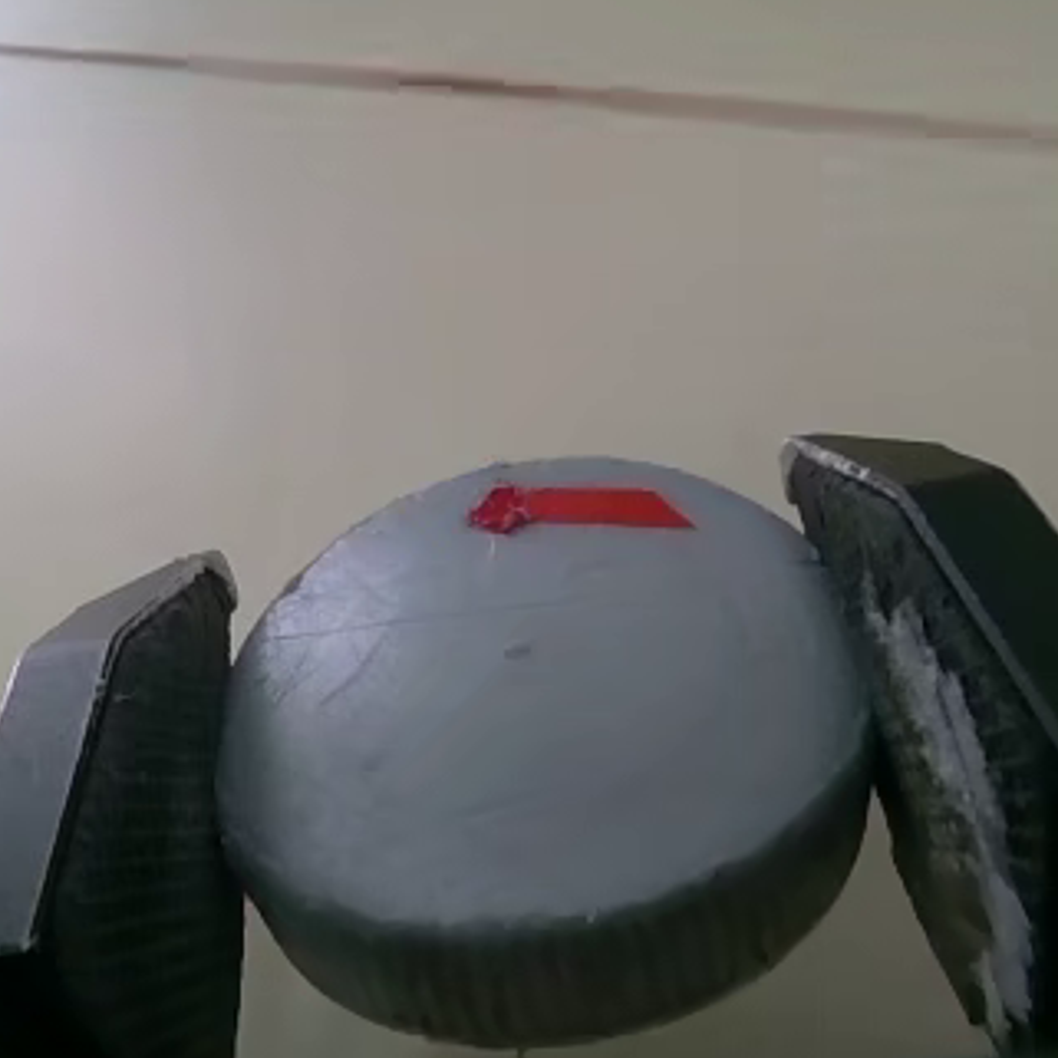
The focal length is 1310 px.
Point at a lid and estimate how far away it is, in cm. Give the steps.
Pixel: (538, 743)
Edge pixels: (232, 859), (851, 652)
Size in pixels = √((851 - 232)² + (859 - 652)²) = 653 px
Physical size ≈ 4.2 cm
Distance from the camera = focal length · physical size / size in pixels = 1310 · 4.2 / 653 = 8.4 cm
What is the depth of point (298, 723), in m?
0.09
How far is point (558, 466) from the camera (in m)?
0.10
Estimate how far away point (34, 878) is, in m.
0.06
